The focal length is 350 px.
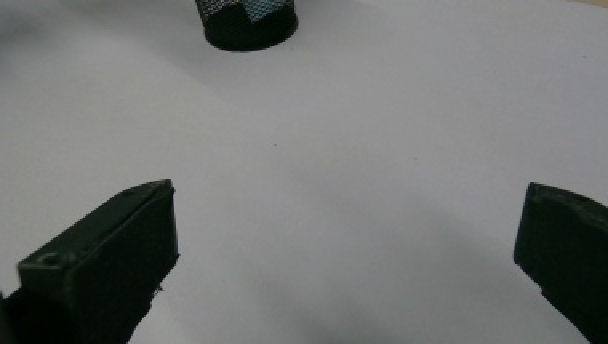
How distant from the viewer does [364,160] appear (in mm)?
199

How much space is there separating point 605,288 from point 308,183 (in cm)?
14.1

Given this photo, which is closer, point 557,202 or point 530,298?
point 557,202

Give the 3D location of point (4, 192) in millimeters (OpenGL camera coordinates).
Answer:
(-178, -12, -208)

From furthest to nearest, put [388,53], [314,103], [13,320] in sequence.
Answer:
[388,53] → [314,103] → [13,320]

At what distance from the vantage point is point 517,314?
13.9cm

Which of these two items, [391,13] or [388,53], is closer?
[388,53]

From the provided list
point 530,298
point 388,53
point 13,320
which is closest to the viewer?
point 13,320

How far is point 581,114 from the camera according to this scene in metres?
0.207

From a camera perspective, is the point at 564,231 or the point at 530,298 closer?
the point at 564,231

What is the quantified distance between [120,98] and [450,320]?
25.4cm

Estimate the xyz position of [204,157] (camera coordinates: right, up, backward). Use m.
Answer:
(-0.061, 0.009, -0.212)

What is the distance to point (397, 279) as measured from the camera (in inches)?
6.05

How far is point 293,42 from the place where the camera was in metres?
0.286

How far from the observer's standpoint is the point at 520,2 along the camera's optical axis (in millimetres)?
300

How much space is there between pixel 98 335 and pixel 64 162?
19.8 centimetres

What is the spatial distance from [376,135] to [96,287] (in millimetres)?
175

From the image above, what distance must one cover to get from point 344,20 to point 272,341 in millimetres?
262

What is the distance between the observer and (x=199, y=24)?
1.042ft

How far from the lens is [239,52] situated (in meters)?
0.282

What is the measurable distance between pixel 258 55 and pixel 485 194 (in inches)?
7.66

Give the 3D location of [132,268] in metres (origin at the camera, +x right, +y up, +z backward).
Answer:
(-0.035, -0.019, -0.071)

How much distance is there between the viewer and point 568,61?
0.243 meters
